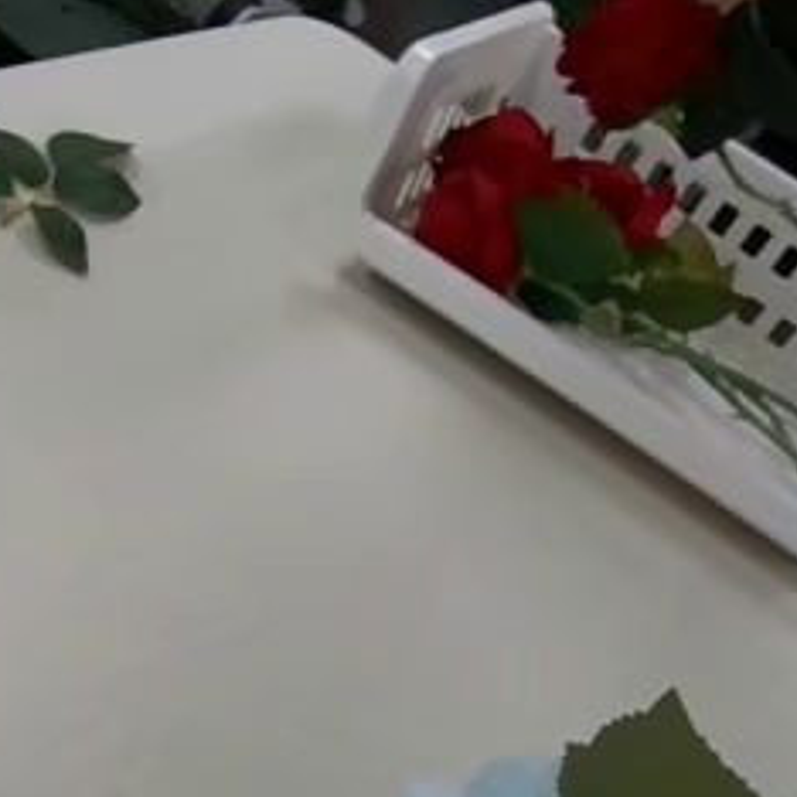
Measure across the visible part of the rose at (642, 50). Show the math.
Actual size ≈ 5.8 cm
Opposite edges: (599, 7), (684, 91)
Size in pixels = √((684 − 599)² + (91 − 7)²) = 120 px
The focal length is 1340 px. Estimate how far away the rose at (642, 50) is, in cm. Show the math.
Distance from the camera = focal length × actual size / size in pixels = 1340 × 5.8 / 120 = 64.8 cm
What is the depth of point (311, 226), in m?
0.771
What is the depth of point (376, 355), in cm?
69.1
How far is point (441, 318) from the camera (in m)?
0.751
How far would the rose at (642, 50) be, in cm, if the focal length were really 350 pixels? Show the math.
Distance from the camera = focal length × actual size / size in pixels = 350 × 5.8 / 120 = 16.9 cm
